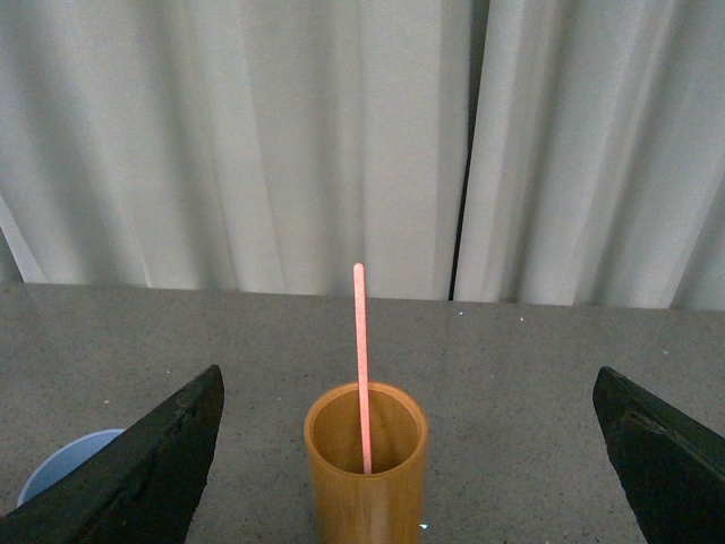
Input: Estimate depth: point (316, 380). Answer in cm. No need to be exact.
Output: 51 cm
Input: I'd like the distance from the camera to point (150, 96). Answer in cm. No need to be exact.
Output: 54 cm
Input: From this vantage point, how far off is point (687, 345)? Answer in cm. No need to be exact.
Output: 56 cm
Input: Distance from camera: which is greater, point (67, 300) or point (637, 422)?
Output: Point (67, 300)
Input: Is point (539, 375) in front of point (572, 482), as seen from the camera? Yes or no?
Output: No
